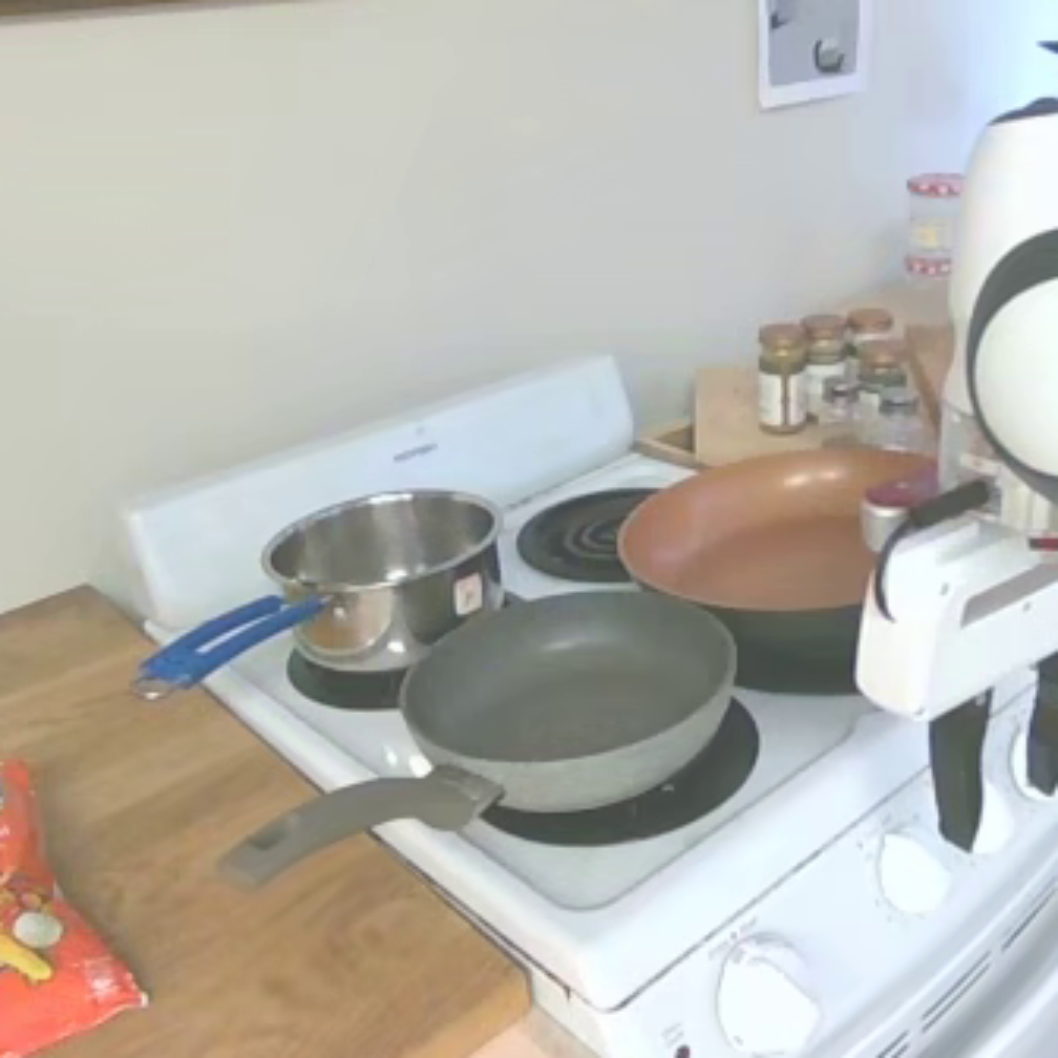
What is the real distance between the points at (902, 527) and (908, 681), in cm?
6.7
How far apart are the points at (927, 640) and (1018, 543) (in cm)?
6.5
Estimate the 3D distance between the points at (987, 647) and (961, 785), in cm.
8.3
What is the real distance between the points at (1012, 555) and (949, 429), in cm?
6.2
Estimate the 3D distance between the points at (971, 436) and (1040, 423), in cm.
13.3
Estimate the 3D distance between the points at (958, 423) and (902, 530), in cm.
5.9
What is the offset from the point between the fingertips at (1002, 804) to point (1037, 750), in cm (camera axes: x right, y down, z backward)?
2.1, -2.5, -1.1
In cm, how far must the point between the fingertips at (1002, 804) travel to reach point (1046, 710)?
5.3
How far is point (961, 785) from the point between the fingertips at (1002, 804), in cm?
5.4
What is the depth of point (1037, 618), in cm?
57.3
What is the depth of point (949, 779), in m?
0.60
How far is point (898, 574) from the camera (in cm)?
52.3
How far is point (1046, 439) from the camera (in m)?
0.41
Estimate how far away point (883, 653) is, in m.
0.54
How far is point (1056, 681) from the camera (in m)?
0.62
